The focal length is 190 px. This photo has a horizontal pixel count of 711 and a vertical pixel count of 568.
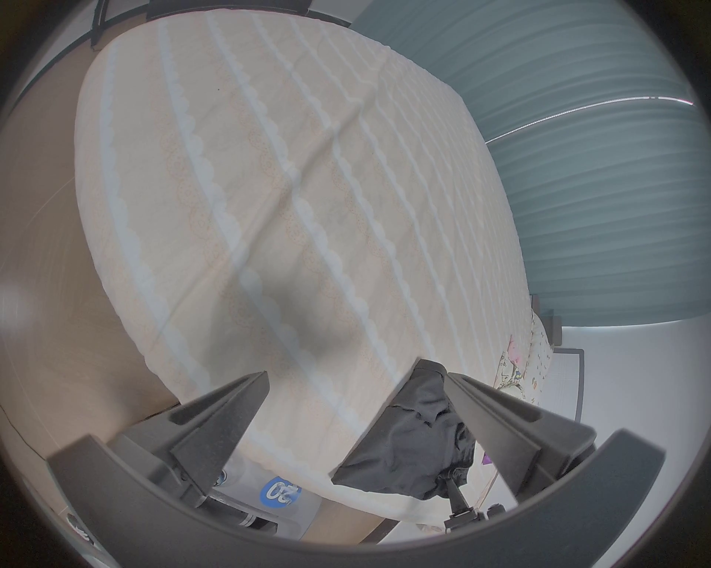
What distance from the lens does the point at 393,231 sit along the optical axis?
9.41 inches

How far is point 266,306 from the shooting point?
0.478 feet

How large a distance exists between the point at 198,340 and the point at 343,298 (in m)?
0.130

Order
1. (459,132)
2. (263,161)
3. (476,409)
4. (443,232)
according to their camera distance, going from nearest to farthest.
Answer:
1. (476,409)
2. (263,161)
3. (443,232)
4. (459,132)

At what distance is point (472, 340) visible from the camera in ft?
1.219

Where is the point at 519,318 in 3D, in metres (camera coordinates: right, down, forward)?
(0.809, 0.171, 0.756)

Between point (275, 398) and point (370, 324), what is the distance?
11.8 centimetres

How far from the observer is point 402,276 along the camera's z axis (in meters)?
0.243

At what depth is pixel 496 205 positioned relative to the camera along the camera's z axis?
625 mm

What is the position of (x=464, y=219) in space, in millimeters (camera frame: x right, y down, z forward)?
(247, -144, 385)

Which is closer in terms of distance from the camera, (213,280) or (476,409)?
(476,409)

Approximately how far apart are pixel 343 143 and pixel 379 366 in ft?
0.879

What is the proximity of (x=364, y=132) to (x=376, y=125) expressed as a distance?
4.0cm

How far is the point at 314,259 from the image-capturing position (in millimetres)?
174

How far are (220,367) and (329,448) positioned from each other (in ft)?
0.456

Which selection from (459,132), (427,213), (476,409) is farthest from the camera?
(459,132)

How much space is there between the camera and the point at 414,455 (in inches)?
8.25

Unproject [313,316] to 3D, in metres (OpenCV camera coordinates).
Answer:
(-0.036, 0.029, 0.169)

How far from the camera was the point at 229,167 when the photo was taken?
0.424 ft

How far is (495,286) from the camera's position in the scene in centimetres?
49.7

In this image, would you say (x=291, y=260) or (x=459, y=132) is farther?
(x=459, y=132)

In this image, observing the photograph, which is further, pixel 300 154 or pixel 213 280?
pixel 300 154

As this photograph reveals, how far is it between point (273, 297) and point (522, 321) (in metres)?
1.198
